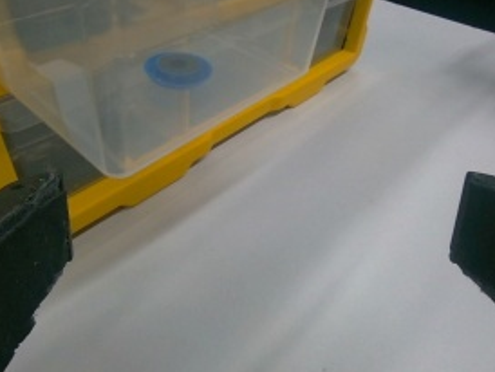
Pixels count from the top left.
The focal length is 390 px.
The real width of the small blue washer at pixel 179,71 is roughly 1 centimetre.
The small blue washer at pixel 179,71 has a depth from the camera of 12 centimetres.
